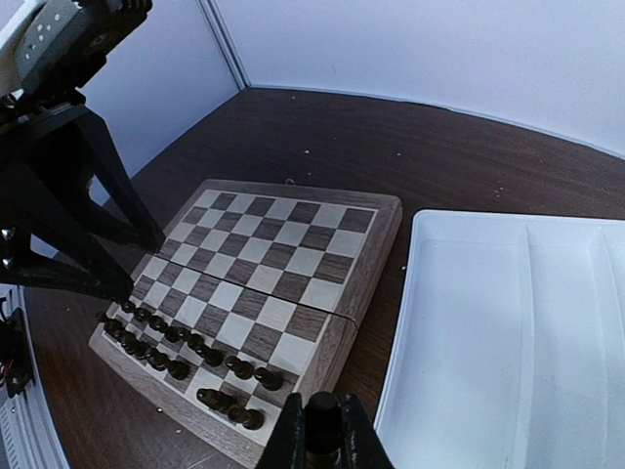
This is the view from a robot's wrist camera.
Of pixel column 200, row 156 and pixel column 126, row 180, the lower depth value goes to pixel column 126, row 180.
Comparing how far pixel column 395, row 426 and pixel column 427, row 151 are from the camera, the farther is pixel column 427, row 151.
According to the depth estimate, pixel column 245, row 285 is 315 millimetres from the camera.
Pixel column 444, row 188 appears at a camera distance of 362 millimetres.
